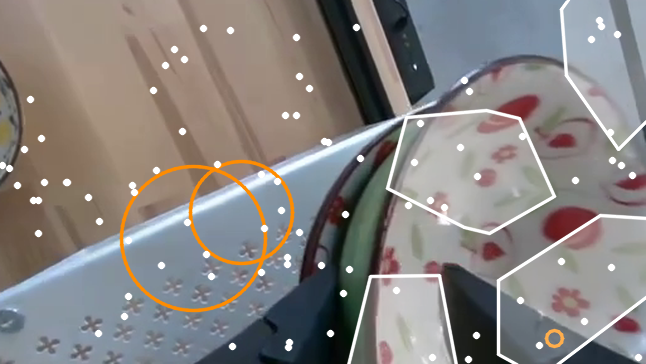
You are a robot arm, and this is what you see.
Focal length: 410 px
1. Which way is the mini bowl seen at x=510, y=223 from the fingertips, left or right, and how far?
1.9 in right.
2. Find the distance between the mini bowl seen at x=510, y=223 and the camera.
~6.0 in.
